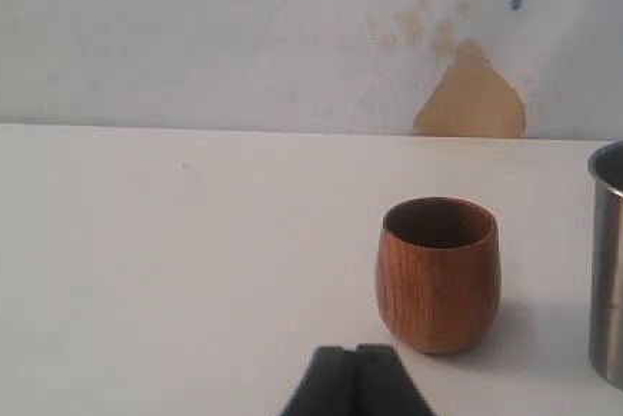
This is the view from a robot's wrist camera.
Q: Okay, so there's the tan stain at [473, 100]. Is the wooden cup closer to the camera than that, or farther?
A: closer
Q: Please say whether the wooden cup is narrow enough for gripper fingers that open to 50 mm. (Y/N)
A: N
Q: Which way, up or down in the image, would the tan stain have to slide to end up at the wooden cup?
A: down
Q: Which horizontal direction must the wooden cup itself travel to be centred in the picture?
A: left
